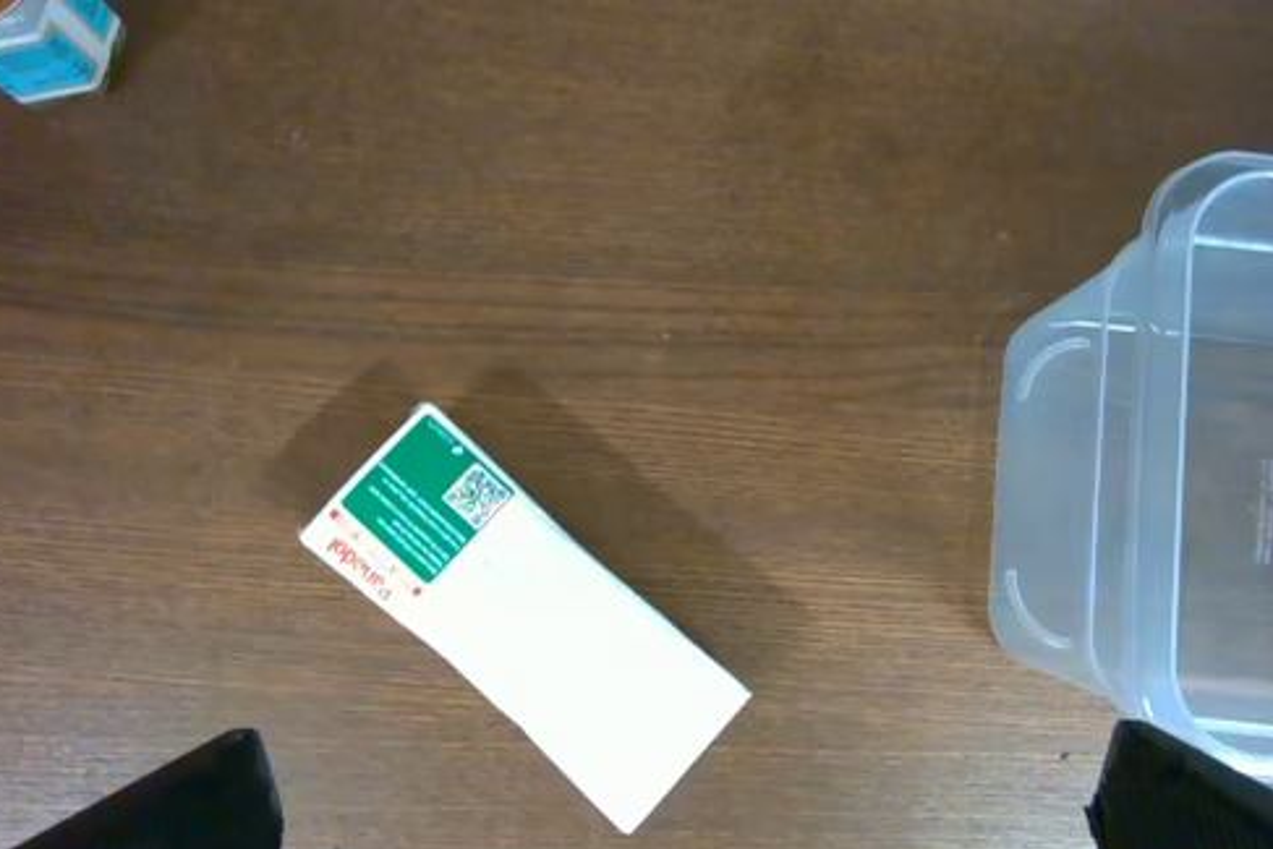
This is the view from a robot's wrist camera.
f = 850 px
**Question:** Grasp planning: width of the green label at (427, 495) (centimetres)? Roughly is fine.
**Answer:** 3 cm

